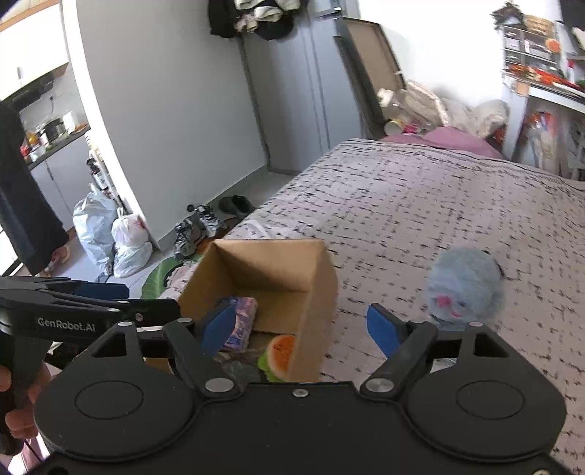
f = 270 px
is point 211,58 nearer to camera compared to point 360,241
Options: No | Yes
No
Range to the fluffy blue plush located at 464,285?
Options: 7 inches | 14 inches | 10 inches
10 inches
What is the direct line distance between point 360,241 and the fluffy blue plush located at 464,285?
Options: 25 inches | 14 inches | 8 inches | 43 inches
8 inches
